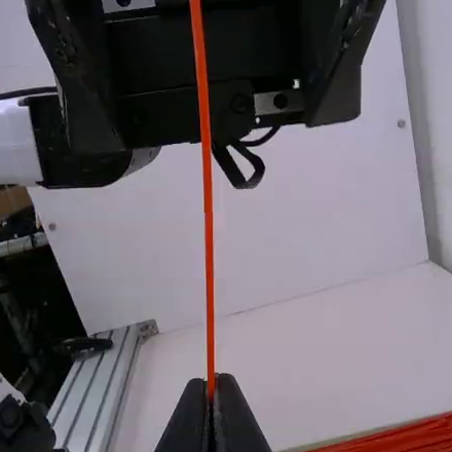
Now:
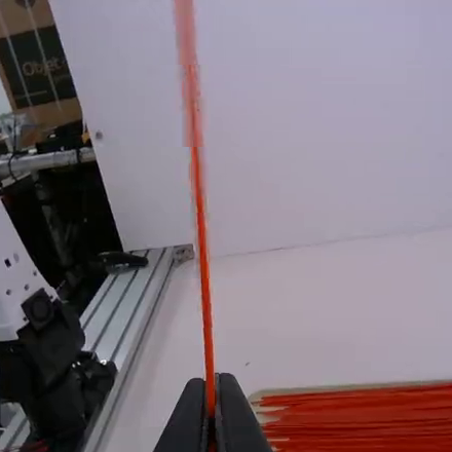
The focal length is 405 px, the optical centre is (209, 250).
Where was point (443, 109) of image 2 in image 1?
[363, 171]
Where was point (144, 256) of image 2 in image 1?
[108, 338]
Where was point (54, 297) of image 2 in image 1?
[22, 401]
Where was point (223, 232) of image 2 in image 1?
[183, 304]
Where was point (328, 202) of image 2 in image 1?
[278, 264]
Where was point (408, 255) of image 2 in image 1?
[357, 304]
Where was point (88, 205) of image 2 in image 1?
[47, 289]
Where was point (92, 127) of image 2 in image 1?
[45, 220]
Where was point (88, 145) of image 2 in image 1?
[42, 230]
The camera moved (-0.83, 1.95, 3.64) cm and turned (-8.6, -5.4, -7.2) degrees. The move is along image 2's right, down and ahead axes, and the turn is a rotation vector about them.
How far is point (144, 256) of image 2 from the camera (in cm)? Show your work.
Same point in image 1: (108, 338)
Lens distortion: small
With the camera's turn undone = (108, 338) rotated by (8.6, 5.4, 7.2) degrees = (143, 265)
Parallax in y = 265 - 256 = 9 px, too small to triangulate
Depth by eye ≈ 86.7 cm
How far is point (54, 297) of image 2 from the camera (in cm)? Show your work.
Same point in image 1: (22, 401)
Lens distortion: small
With the camera's turn undone = (22, 401) rotated by (8.6, 5.4, 7.2) degrees = (60, 311)
Parallax in y = 311 - 297 = 14 px
Pixels from centre = 311 - 250 = 61 px
Depth = (focal length * move down - pixels from centre * move ahead) / parallax = (405 * 1.95 - 61 * 3.64) / 14 = (789.75 - 222.04) / 14 = 567.71 / 14 = 40.6 cm
